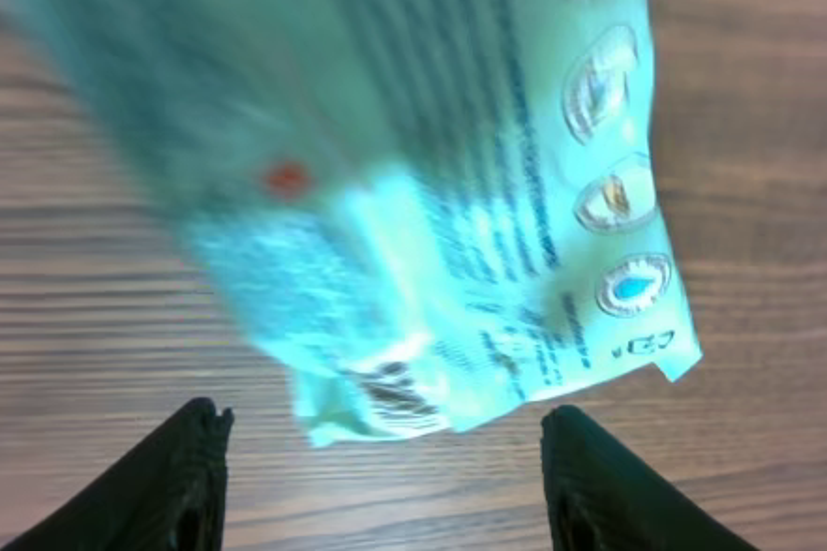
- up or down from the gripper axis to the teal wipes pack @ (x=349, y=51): up
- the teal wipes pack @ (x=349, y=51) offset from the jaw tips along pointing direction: 0.023 m
